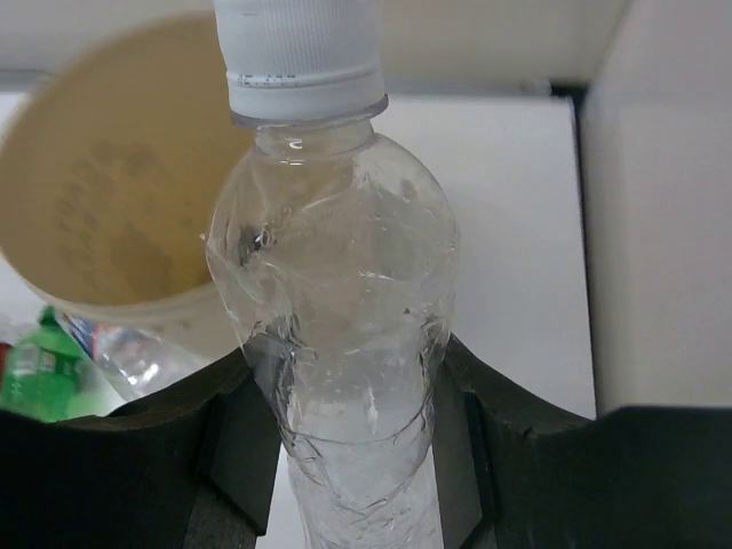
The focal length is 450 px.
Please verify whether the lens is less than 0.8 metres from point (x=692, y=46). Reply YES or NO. YES
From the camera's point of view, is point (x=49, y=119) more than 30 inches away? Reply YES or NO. NO
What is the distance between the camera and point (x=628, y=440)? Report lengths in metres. approximately 0.035 metres
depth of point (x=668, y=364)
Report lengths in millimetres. approximately 351 millimetres
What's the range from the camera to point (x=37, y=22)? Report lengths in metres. approximately 0.612 metres
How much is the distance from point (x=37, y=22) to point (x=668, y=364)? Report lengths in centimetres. approximately 85.3 centimetres
